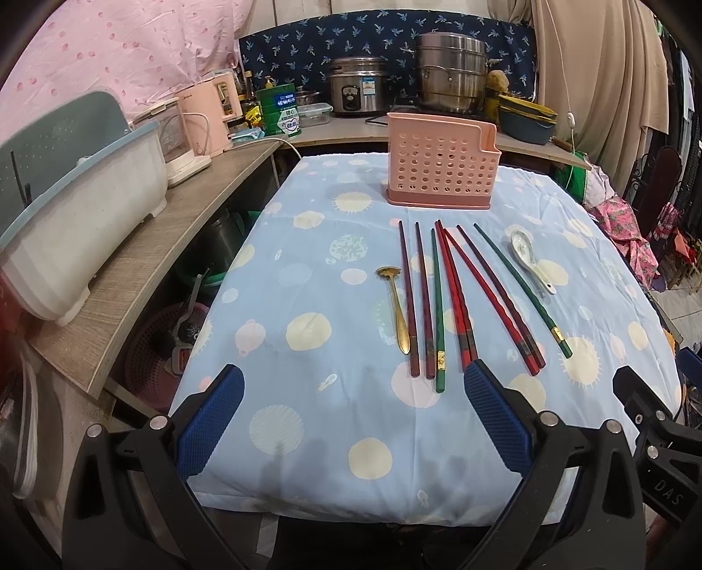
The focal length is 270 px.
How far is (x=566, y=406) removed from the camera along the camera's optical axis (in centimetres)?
17.7

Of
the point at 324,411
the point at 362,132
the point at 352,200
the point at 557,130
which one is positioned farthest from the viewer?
the point at 557,130

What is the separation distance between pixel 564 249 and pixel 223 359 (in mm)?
488

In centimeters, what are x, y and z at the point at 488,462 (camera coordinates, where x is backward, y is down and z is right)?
(-16.0, 14.2, 10.9)

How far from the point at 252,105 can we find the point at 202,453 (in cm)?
119.0

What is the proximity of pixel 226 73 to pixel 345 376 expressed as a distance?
0.797 meters

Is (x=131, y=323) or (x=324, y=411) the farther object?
(x=131, y=323)

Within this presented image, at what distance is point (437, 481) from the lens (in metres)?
0.156

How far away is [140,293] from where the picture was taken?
253mm

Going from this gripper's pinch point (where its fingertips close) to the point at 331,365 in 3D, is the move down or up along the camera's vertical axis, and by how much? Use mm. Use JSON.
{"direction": "down", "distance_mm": 38}

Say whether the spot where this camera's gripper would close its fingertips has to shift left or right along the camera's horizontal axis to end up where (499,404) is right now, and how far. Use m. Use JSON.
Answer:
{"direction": "right", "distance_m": 0.051}

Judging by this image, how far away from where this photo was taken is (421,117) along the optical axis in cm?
36.6

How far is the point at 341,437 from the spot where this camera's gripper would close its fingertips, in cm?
10.5

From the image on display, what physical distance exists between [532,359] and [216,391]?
10.31 inches

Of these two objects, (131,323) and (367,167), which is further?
(367,167)

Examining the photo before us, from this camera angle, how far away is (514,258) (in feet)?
1.049

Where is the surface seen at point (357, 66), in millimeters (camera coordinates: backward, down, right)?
(-761, -810, 22)

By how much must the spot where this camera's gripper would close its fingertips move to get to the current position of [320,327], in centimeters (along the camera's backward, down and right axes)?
(-13.5, 0.8, -3.1)

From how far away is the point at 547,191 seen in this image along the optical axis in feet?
1.566

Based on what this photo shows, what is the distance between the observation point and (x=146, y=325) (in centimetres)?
53.1

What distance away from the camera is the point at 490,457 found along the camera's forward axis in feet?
0.534

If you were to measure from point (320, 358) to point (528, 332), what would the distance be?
0.214 m

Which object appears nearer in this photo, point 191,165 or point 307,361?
point 307,361

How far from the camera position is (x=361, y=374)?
0.750 feet

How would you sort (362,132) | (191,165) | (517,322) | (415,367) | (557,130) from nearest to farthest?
(415,367) < (517,322) < (191,165) < (362,132) < (557,130)

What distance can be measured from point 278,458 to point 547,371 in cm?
25.9

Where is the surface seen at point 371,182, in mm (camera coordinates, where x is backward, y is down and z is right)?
(-483, -193, 37)
